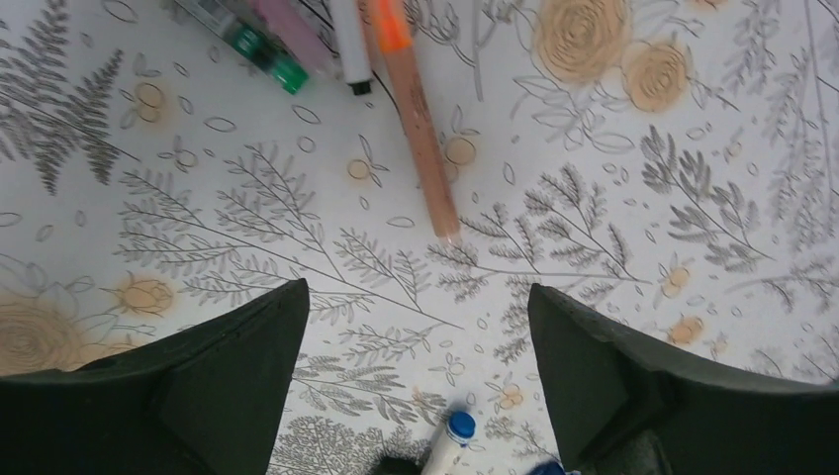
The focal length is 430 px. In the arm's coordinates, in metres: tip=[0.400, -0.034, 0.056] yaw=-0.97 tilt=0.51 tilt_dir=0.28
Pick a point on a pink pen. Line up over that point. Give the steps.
Pink pen: at (289, 27)
Where the gripper would land: (399, 247)
Offset right in the image ≈ -0.037 m
Offset up in the image ≈ 0.087 m
Image right, in the arm's axes = (cos(yaw), sin(yaw)) = (cos(-0.97), sin(-0.97)) = (0.565, -0.825)
Image up, in the arm's axes = (-sin(yaw), cos(yaw)) = (0.825, 0.565)
Move = offset right * image right + offset up * image up = -0.037 * (0.565, -0.825) + 0.087 * (0.825, 0.565) = (0.051, 0.080) m
Target = tip + move = (0.400, -0.034) + (0.051, 0.080) = (0.451, 0.046) m
Length of the move = sqrt(0.051^2 + 0.080^2) = 0.095 m
Lined up already (within 0.02 m)? 0.095 >= 0.02, so no
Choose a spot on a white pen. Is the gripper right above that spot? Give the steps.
White pen: at (350, 47)
Where the gripper would land: (399, 247)
Offset right in the image ≈ -0.017 m
Offset up in the image ≈ 0.081 m
Image right, in the arm's axes = (cos(yaw), sin(yaw)) = (cos(-0.97), sin(-0.97)) = (0.565, -0.825)
Image up, in the arm's axes = (-sin(yaw), cos(yaw)) = (0.825, 0.565)
Move = offset right * image right + offset up * image up = -0.017 * (0.565, -0.825) + 0.081 * (0.825, 0.565) = (0.057, 0.060) m
Target = tip + move = (0.400, -0.034) + (0.057, 0.060) = (0.457, 0.026) m
Length of the move = sqrt(0.057^2 + 0.060^2) = 0.083 m
Lined up (within 0.02 m)? 0.083 >= 0.02, so no
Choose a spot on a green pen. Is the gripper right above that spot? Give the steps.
Green pen: at (239, 35)
Where the gripper would land: (399, 247)
Offset right in the image ≈ -0.054 m
Offset up in the image ≈ 0.084 m
Image right, in the arm's axes = (cos(yaw), sin(yaw)) = (cos(-0.97), sin(-0.97)) = (0.565, -0.825)
Image up, in the arm's axes = (-sin(yaw), cos(yaw)) = (0.825, 0.565)
Move = offset right * image right + offset up * image up = -0.054 * (0.565, -0.825) + 0.084 * (0.825, 0.565) = (0.039, 0.092) m
Target = tip + move = (0.400, -0.034) + (0.039, 0.092) = (0.439, 0.058) m
Length of the move = sqrt(0.039^2 + 0.092^2) = 0.100 m
Lined up (within 0.02 m)? 0.100 >= 0.02, so no
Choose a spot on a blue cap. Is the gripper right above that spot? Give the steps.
Blue cap: at (461, 423)
Where the gripper would land: (399, 247)
Offset right in the image ≈ 0.031 m
Offset up in the image ≈ -0.101 m
Image right, in the arm's axes = (cos(yaw), sin(yaw)) = (cos(-0.97), sin(-0.97)) = (0.565, -0.825)
Image up, in the arm's axes = (-sin(yaw), cos(yaw)) = (0.825, 0.565)
Move = offset right * image right + offset up * image up = 0.031 * (0.565, -0.825) + (-0.101) * (0.825, 0.565) = (-0.066, -0.083) m
Target = tip + move = (0.400, -0.034) + (-0.066, -0.083) = (0.334, -0.117) m
Length of the move = sqrt((-0.066)^2 + (-0.083)^2) = 0.106 m
Lined up (within 0.02 m)? 0.106 >= 0.02, so no
